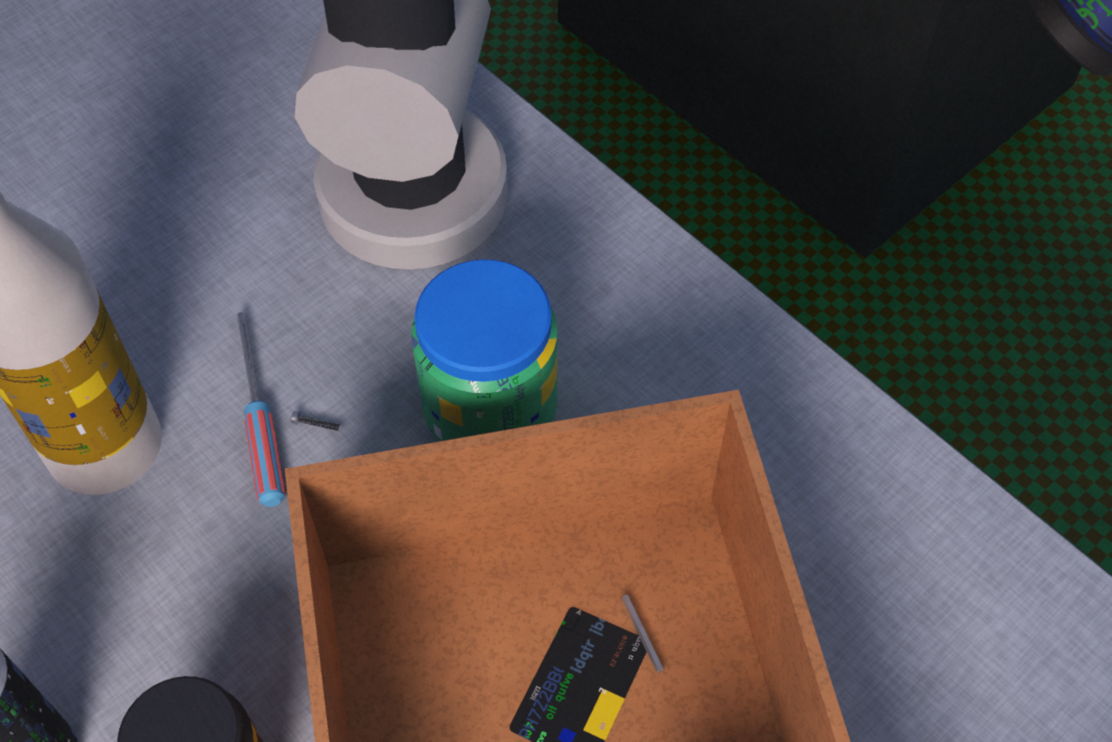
(1) How far from the camera would you say the screwdriver at (261, 435) is?
Solution: roughly 91 centimeters
(2) From the camera, how far is pixel (252, 457)?
Solution: roughly 91 centimeters
(3) what's the real distance the card at (579, 681) to the bolt at (314, 421)
Solution: roughly 25 centimeters
